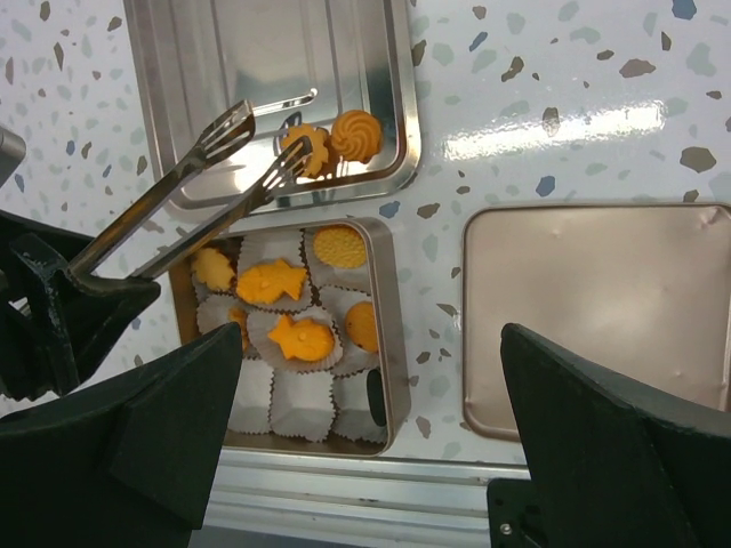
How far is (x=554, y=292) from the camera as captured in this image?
33.8cm

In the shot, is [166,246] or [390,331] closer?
[390,331]

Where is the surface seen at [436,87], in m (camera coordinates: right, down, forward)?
(0.048, -0.149, 0.343)

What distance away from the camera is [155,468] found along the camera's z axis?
0.299 ft

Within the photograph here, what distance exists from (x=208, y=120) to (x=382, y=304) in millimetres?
240

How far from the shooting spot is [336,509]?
0.429m

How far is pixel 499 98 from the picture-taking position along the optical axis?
33.1cm

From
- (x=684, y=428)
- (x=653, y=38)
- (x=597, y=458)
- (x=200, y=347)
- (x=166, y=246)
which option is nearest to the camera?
(x=684, y=428)

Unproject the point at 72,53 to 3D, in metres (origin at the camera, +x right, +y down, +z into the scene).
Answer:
(-0.305, -0.230, 0.447)

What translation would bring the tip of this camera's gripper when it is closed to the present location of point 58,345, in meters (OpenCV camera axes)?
(-0.151, 0.013, 0.065)

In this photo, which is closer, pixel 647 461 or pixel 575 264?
pixel 647 461

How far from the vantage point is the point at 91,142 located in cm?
45.7

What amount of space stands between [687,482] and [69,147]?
1.877ft

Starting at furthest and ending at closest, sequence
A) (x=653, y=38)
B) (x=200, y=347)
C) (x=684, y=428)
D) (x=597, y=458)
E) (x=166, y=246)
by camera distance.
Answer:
(x=166, y=246), (x=653, y=38), (x=200, y=347), (x=597, y=458), (x=684, y=428)

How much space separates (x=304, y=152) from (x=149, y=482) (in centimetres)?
30.1

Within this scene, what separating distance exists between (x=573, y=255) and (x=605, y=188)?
5.1 centimetres

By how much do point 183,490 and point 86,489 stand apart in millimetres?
38

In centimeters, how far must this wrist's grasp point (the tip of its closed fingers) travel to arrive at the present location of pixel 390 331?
20.1

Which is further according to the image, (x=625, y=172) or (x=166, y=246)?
(x=166, y=246)

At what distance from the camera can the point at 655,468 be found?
0.068 m

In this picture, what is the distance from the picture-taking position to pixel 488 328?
0.358m

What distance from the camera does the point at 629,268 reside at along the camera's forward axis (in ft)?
1.047

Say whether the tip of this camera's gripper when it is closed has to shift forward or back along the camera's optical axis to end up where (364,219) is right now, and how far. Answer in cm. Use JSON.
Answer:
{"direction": "forward", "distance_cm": 21.1}

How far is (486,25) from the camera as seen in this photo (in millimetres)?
325

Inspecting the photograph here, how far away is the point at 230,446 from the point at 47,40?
1.470ft

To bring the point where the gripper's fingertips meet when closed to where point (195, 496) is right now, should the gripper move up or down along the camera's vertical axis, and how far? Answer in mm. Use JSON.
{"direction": "down", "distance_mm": 36}

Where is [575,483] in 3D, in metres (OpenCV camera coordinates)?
(0.043, 0.043, 0.095)
